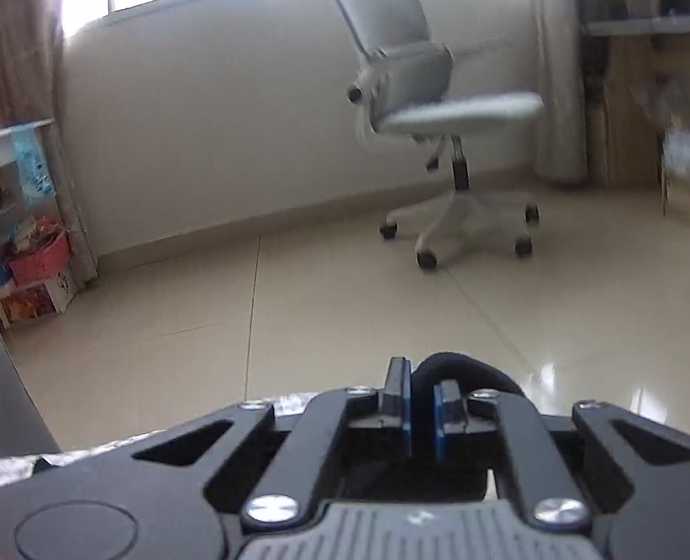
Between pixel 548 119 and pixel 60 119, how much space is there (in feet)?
6.917

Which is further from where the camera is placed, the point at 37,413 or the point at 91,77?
the point at 91,77

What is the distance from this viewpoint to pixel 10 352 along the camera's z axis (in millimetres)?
1493

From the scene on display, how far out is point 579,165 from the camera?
187.7cm

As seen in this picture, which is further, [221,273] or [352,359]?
[221,273]

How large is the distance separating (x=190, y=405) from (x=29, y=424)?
41.6cm

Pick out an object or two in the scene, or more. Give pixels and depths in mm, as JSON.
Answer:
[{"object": "office chair", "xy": [433, 111], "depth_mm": 1400}]

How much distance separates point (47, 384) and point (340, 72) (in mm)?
1603

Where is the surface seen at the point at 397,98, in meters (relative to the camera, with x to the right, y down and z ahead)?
(0.159, -0.581, 1.492)

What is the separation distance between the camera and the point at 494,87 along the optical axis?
191.9 centimetres

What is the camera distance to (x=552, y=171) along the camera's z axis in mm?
1935

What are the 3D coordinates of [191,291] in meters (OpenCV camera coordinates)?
(-0.550, 0.045, 1.687)

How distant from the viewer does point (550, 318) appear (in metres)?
1.102

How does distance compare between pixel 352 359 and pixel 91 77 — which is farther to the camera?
pixel 91 77

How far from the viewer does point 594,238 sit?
4.770 ft

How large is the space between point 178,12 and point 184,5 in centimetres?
3.6

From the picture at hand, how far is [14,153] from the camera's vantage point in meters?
1.408

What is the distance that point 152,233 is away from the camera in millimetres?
2038
